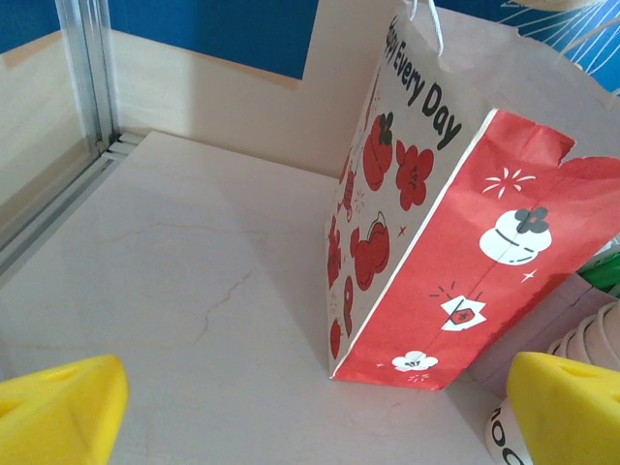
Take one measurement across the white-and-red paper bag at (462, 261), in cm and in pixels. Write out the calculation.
Physical size ≈ 31.5 cm
Edges: (426, 387), (527, 39)
Apparent size = √((527 - 426)² + (387 - 39)²) = 362 px
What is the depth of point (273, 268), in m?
0.419
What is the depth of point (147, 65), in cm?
50.3
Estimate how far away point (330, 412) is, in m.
0.318
